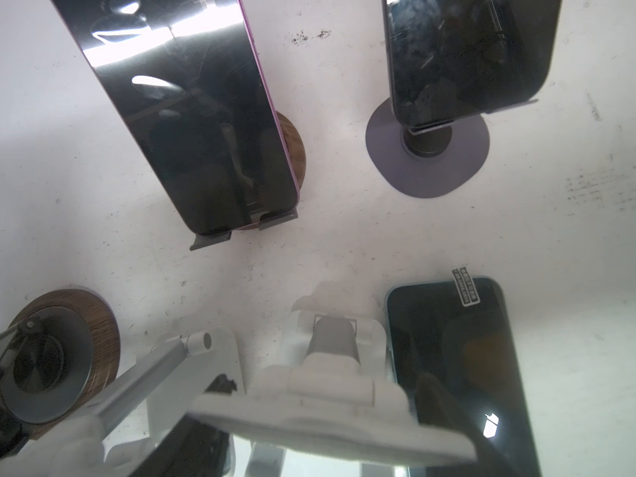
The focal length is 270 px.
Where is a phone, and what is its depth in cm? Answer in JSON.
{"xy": [170, 55], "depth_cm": 11.9}
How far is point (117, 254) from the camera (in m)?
0.207
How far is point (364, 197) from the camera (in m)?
0.194
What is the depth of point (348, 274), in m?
0.184
